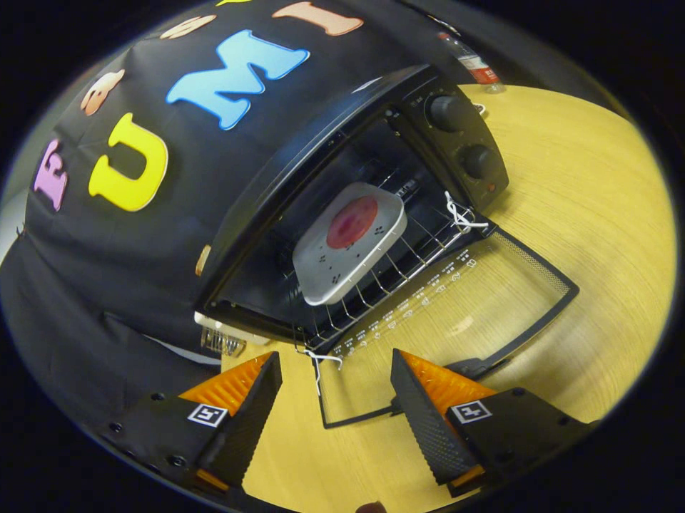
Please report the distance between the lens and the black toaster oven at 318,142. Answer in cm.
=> 13.7 cm
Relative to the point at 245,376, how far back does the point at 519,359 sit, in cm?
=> 3.0 cm
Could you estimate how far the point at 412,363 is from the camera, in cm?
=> 12.1 cm
